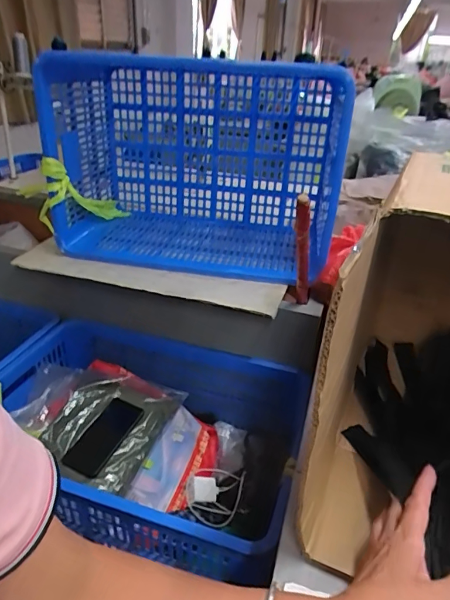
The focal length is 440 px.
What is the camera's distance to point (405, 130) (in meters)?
1.70

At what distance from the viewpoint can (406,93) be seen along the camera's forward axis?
2.27 m

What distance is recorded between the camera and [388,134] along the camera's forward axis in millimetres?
1779

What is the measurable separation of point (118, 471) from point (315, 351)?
44.1 cm

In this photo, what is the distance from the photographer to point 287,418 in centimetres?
88.5

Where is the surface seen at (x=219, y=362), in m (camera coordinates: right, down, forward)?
(-0.012, 0.137, 0.955)

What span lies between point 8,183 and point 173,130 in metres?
0.72

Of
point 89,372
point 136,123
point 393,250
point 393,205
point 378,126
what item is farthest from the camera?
point 378,126

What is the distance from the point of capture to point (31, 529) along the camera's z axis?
290 millimetres

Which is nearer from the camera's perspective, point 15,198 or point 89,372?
point 89,372

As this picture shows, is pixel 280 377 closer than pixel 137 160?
Yes

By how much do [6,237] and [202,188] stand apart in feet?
2.15

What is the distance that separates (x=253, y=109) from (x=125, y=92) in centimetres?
32.4

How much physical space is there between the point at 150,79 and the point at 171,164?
20.6 centimetres

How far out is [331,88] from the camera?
3.164 feet

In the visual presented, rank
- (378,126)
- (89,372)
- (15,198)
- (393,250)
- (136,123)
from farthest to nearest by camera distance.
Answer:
(378,126)
(15,198)
(136,123)
(89,372)
(393,250)

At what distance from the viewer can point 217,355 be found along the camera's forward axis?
960mm

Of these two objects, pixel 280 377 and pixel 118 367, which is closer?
pixel 280 377

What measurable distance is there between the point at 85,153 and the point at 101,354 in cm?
49.5

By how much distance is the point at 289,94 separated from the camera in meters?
1.04

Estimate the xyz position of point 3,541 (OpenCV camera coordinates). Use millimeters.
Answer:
(-136, 148, 270)

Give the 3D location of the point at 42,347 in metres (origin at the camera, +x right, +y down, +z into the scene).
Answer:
(-0.414, 0.107, 0.999)

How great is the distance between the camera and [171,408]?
979mm
